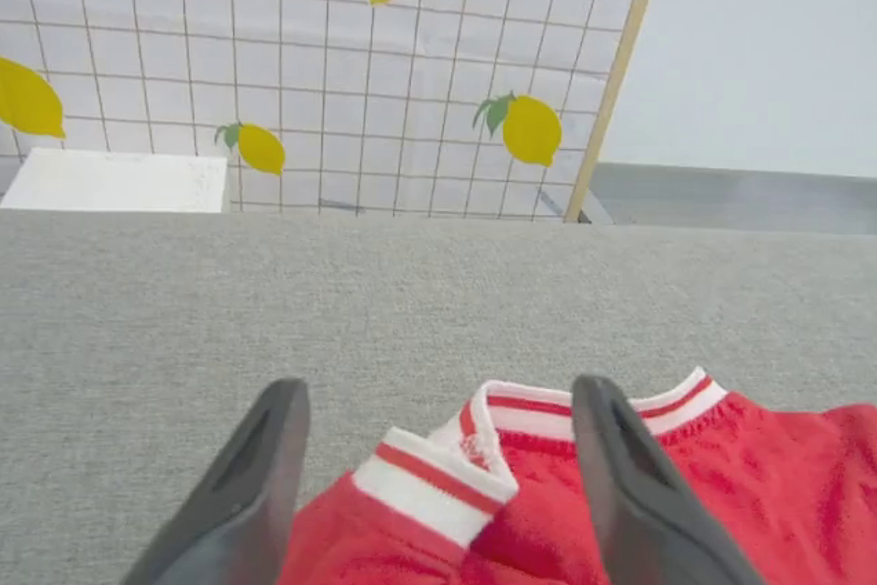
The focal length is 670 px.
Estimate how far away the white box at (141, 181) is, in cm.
71.4
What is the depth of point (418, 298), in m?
0.285
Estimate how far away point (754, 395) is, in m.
0.264
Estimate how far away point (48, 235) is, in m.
0.293
